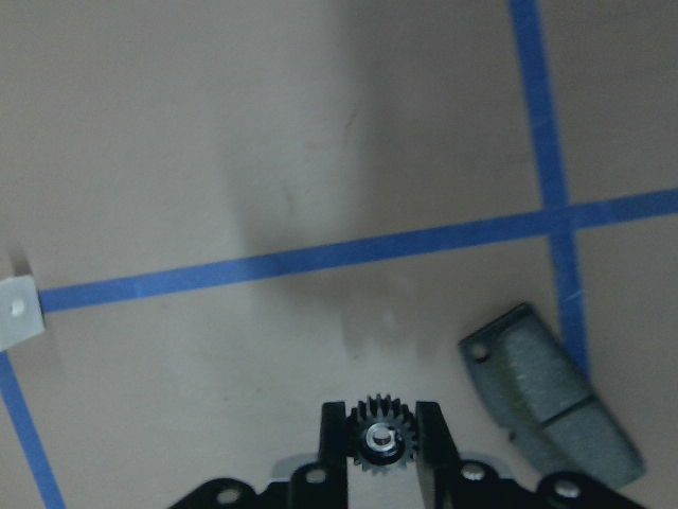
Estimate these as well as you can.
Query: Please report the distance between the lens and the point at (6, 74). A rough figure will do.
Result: 19cm
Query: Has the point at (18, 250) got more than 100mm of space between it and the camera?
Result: yes
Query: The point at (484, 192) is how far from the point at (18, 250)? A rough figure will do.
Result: 19cm
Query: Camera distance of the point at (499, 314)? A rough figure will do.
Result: 20cm
